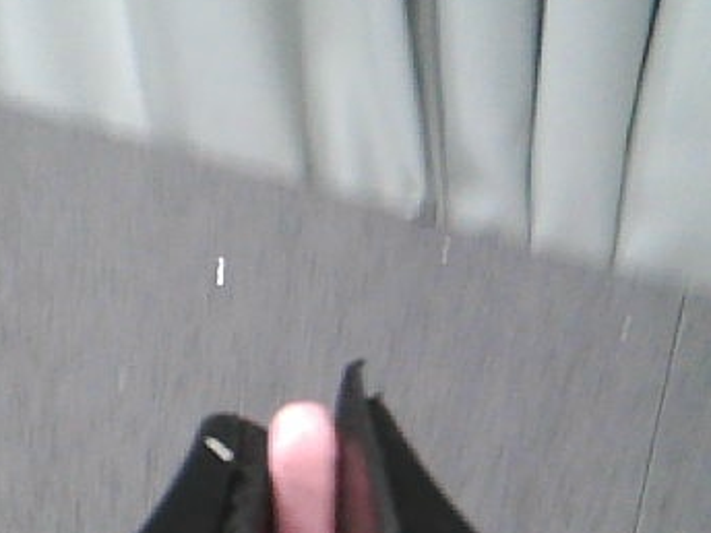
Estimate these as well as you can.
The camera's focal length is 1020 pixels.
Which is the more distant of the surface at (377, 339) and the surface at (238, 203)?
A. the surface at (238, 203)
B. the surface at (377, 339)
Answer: A
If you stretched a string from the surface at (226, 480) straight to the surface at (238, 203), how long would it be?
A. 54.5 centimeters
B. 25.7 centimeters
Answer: A
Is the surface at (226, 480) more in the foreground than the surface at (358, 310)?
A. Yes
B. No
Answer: A
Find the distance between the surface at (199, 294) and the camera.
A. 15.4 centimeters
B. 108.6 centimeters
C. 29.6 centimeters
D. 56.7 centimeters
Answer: D
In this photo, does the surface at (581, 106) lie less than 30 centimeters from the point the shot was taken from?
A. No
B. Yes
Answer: A
